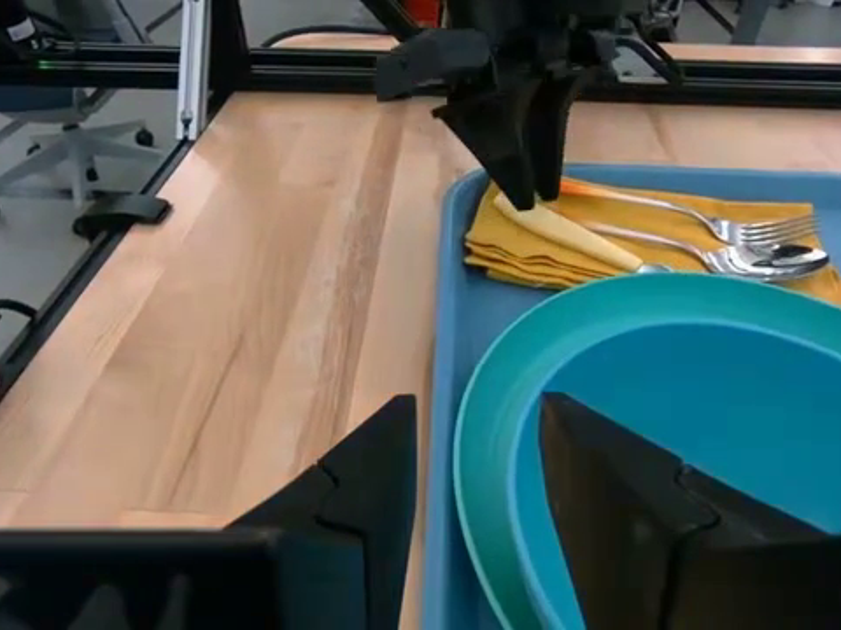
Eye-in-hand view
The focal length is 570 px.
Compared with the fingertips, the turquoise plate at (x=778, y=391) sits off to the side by 14.2cm right.
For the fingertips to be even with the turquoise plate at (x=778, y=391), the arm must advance 12.0cm.
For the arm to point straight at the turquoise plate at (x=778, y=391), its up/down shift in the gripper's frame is 5.8cm down.
